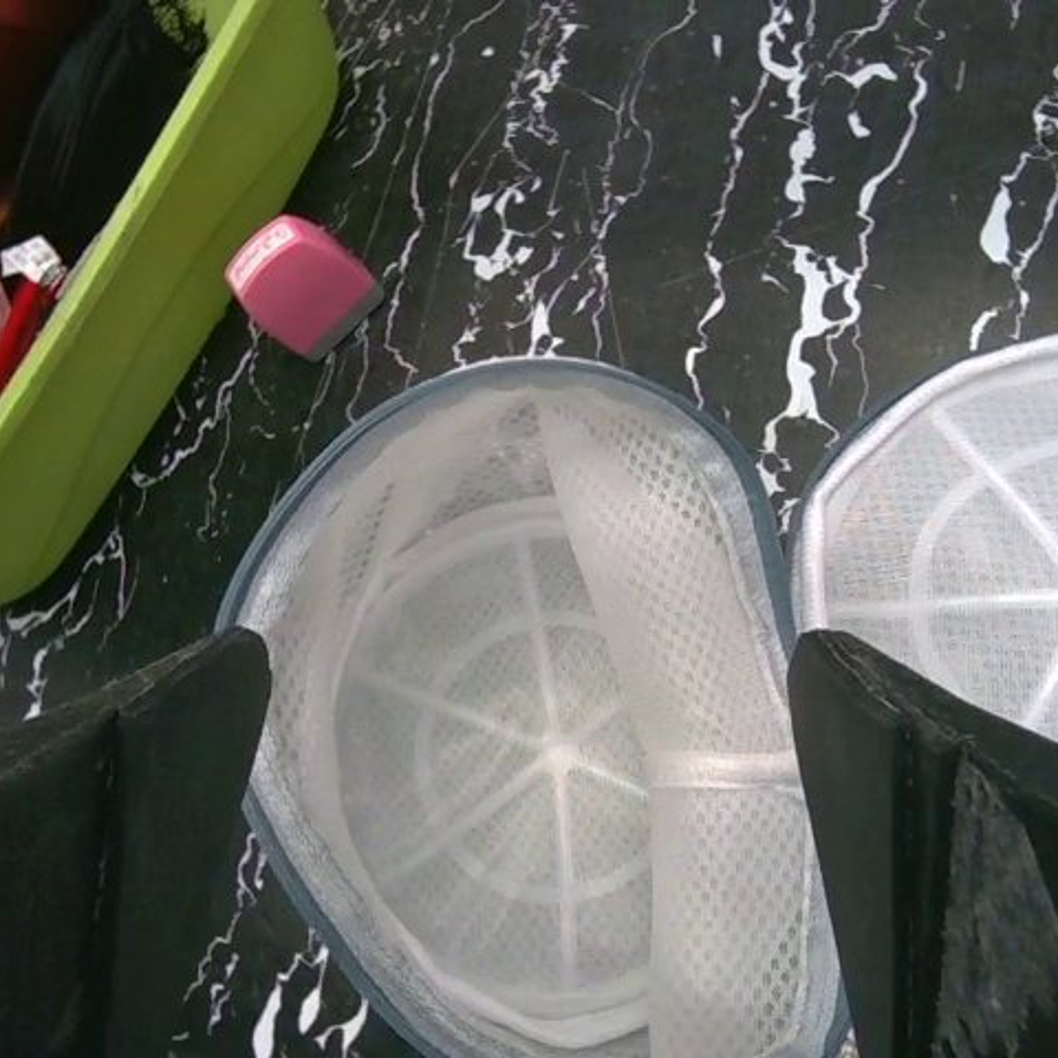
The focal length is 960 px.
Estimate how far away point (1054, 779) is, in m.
0.085
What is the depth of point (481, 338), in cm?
36.7
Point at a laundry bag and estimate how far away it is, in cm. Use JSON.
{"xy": [521, 594], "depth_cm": 28.5}
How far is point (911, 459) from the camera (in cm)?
27.4
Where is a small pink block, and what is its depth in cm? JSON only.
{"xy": [307, 292], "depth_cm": 36.4}
